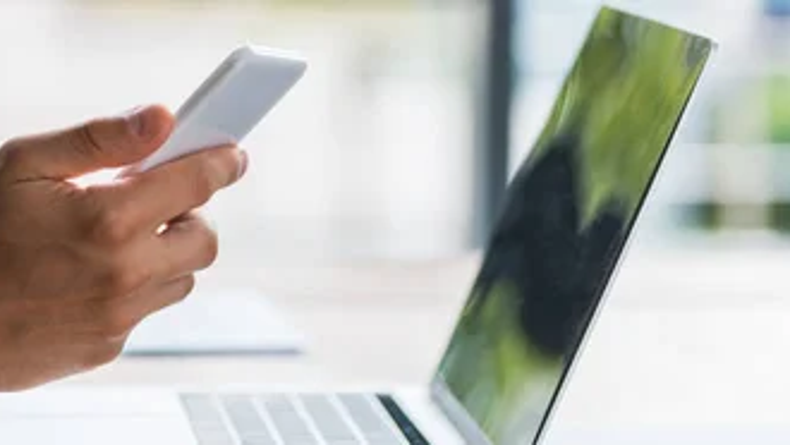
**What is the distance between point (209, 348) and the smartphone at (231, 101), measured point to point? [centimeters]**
42.6 centimeters

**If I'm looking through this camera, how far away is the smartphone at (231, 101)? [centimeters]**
150.2 centimeters

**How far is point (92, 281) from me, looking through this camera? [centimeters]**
149.8 centimeters

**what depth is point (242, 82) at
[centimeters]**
149.3 centimeters

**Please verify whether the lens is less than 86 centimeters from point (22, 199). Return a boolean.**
False

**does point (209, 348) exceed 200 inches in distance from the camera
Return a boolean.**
False

